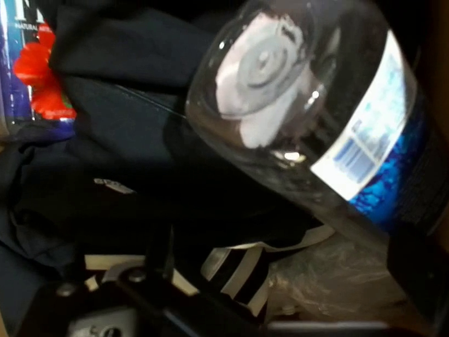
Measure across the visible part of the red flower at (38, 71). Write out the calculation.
Physical size: about 5.1 cm
Opposite edges: (30, 42), (51, 119)
Size in pixels = sqrt((51 - 30)^2 + (119 - 42)^2) = 80 px
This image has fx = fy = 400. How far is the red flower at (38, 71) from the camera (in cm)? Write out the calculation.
Distance = focal length * physical size / size in pixels = 400 * 5.1 / 80 = 25.5 cm
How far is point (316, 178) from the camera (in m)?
0.135
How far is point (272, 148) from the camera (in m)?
0.130
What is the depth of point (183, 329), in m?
0.088
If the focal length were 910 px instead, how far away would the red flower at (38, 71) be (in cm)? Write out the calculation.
Distance = focal length * physical size / size in pixels = 910 * 5.1 / 80 = 58.0 cm
